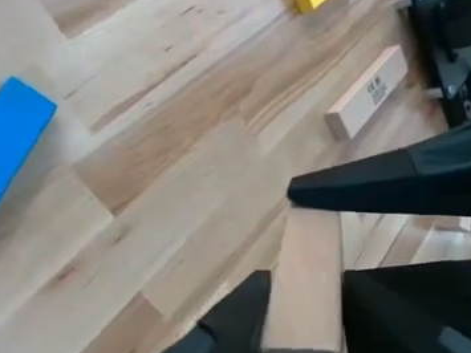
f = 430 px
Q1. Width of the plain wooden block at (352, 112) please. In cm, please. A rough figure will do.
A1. 3 cm or so.

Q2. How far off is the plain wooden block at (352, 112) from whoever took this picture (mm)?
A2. Close to 379 mm.

